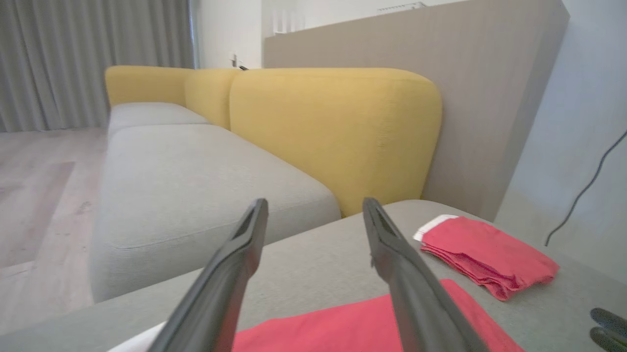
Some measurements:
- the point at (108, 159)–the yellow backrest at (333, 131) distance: 77.2 centimetres
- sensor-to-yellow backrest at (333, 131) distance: 74.9 centimetres
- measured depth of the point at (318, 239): 40.4 centimetres
